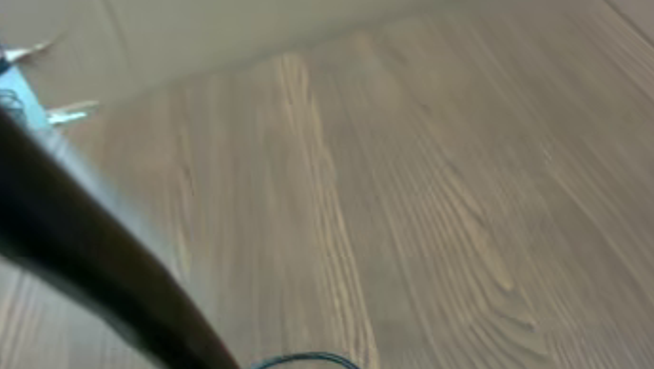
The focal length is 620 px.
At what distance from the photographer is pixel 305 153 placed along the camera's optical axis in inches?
27.66

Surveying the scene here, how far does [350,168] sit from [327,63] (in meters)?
0.216

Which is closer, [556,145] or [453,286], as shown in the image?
[453,286]

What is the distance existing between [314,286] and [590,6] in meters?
0.513

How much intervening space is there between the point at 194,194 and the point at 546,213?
37.1cm

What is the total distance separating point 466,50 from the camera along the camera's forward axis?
30.58 inches

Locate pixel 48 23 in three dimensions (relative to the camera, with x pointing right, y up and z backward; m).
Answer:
(-0.354, 0.204, -0.786)

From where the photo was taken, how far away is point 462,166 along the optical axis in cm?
63.0

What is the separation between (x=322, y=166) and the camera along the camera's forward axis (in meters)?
0.679

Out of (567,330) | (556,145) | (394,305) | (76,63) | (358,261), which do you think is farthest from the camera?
(76,63)

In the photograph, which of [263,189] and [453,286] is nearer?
[453,286]

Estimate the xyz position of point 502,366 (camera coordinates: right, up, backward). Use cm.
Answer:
(13.3, -13.8, -46.1)

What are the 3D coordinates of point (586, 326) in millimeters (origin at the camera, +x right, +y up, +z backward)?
(199, -109, -471)

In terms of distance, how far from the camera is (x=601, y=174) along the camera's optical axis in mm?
581

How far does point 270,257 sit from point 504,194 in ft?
0.756

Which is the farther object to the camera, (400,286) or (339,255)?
(339,255)

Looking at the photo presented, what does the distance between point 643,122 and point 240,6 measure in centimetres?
50.1

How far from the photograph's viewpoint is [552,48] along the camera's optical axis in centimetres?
73.9

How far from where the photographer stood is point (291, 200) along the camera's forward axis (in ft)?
2.127

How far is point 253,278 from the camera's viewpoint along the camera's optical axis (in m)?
0.581

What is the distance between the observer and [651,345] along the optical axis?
449 mm

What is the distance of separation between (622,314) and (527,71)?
0.337m

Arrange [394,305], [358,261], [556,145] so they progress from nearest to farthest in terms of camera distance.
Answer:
[394,305] → [358,261] → [556,145]
